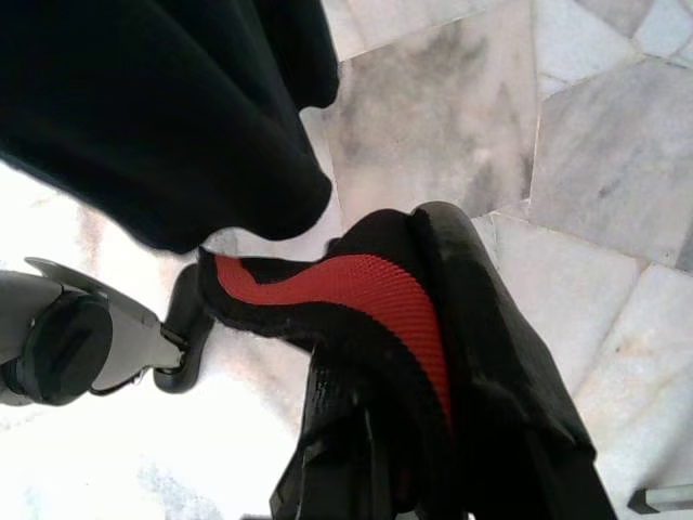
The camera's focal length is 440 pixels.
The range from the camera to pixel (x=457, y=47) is 0.69 metres.
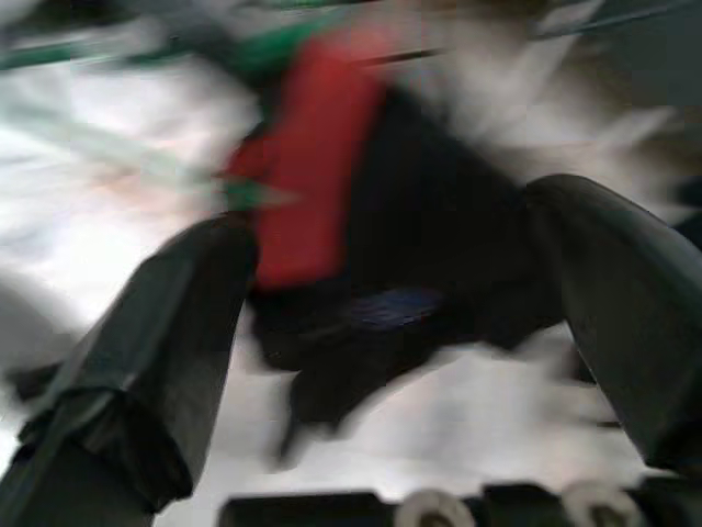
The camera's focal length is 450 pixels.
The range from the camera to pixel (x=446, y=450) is 0.83 metres.
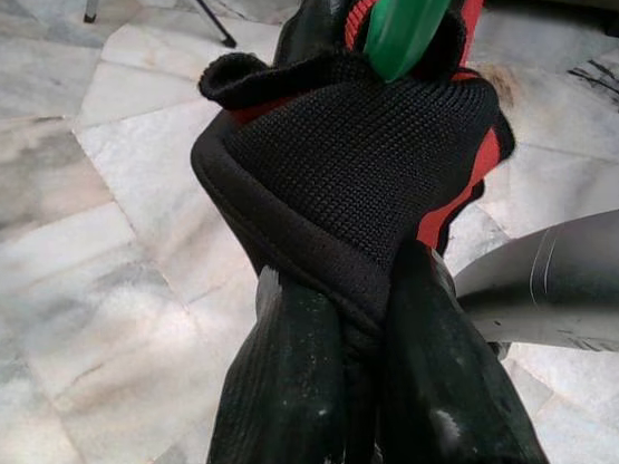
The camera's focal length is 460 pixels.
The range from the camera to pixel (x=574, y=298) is 0.31 metres.
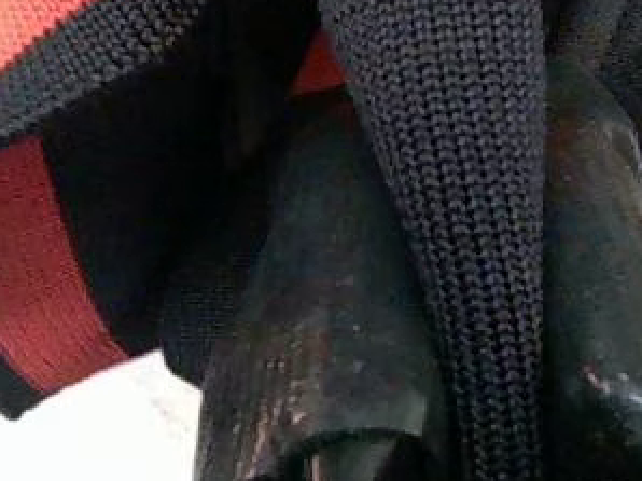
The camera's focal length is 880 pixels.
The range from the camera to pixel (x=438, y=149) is 0.06 metres.
